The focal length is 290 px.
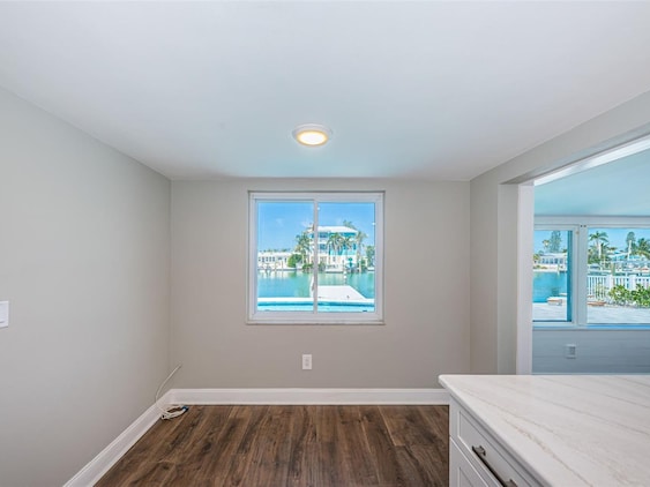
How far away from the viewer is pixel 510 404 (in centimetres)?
118

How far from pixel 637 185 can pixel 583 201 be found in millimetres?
478

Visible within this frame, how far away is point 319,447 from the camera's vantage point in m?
2.23

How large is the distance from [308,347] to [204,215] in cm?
168

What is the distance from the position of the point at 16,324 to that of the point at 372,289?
2.64 m

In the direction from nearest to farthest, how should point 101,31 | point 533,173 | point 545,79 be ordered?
point 101,31 < point 545,79 < point 533,173

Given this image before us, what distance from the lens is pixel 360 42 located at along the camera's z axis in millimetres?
1006

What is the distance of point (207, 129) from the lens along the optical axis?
173 cm

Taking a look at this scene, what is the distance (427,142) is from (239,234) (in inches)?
74.1

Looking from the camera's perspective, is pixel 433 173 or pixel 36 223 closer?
pixel 36 223

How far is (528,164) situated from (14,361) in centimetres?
322

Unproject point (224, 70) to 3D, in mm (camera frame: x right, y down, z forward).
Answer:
(-405, -689, 1148)

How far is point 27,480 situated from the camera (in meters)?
1.38

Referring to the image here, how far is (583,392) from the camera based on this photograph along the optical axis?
127cm

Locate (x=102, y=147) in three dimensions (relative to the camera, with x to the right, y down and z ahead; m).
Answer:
(-1.52, -0.65, 1.92)

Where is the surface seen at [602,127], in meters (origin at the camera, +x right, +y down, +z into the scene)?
(1.42, -0.60, 1.57)

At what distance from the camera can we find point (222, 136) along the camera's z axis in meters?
1.83

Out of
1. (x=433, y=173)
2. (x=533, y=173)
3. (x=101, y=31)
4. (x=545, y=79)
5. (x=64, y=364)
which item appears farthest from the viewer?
(x=433, y=173)

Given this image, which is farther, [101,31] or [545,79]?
[545,79]

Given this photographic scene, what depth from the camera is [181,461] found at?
2.04 metres

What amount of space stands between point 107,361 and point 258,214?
5.77 feet

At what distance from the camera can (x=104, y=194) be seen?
194 cm

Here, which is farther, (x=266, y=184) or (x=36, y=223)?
(x=266, y=184)
